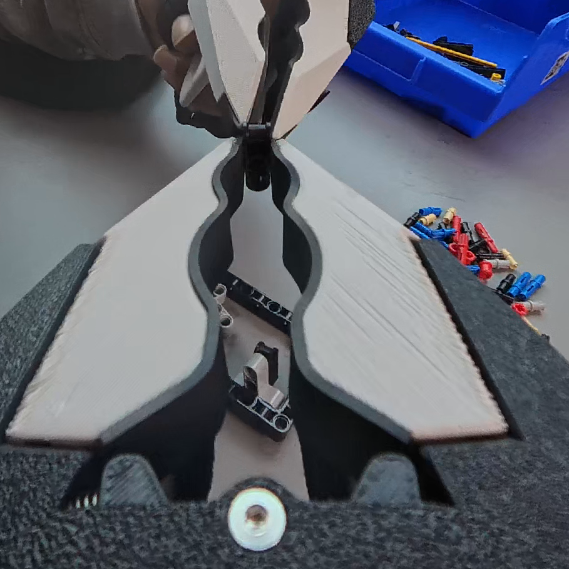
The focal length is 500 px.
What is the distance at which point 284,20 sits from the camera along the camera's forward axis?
0.20m

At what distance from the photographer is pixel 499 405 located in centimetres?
7.2

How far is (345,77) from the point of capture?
16.38 inches

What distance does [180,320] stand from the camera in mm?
81

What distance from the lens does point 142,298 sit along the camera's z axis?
84mm

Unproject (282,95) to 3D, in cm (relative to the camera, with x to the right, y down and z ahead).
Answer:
(-0.1, -6.2, 15.4)

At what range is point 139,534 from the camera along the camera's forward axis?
0.181ft

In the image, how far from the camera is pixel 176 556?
0.05m

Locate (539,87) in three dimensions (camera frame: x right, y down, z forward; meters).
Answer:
(0.226, -0.179, 0.434)

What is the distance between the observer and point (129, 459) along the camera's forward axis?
0.06 metres

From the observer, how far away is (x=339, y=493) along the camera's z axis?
0.21 metres

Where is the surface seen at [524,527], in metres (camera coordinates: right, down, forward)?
(0.026, 0.025, 0.062)
